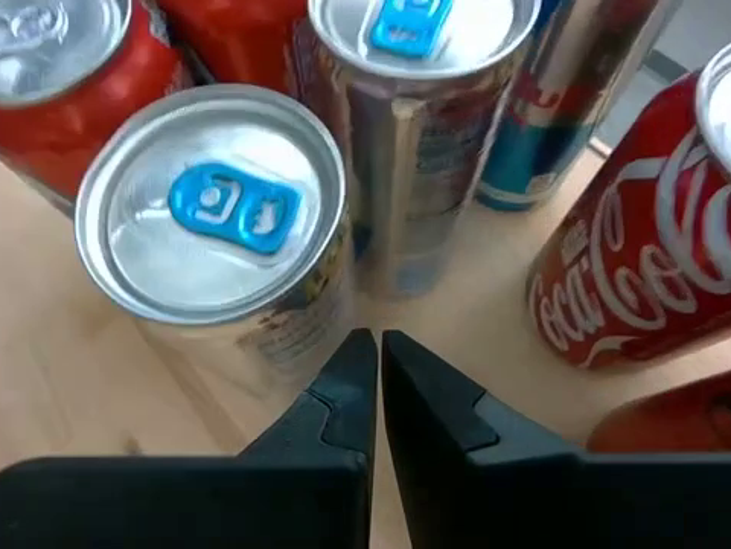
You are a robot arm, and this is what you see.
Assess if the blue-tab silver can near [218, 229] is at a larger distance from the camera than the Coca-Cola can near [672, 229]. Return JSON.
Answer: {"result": false}
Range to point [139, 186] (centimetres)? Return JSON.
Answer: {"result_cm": 9.4}
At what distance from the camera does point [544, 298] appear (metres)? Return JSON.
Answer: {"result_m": 0.201}
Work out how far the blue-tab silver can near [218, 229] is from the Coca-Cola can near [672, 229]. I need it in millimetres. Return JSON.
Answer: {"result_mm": 105}
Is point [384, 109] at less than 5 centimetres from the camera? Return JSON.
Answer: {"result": false}
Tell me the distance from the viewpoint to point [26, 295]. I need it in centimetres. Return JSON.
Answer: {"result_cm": 27.7}
